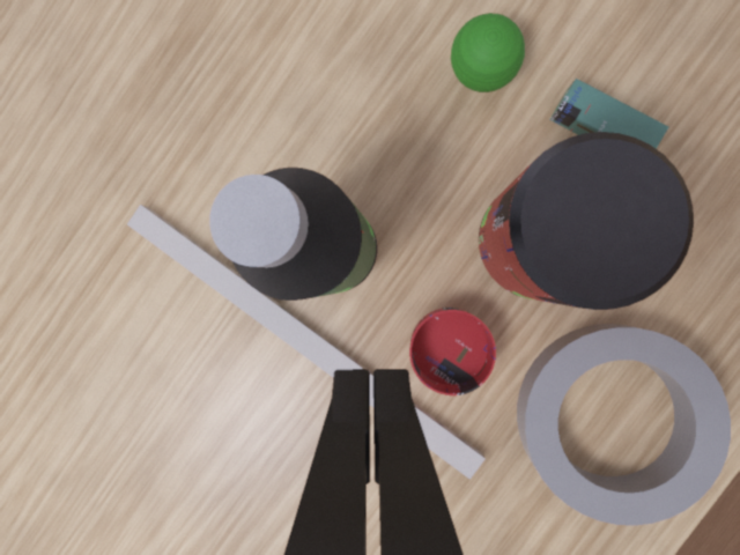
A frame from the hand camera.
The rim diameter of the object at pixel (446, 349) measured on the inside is 2 in.
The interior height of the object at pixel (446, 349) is 1 in.
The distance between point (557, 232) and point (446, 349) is 5 in.
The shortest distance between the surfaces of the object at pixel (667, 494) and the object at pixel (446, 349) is 1 in.
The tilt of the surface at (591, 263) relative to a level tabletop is 0°.
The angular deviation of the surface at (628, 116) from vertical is 90°.
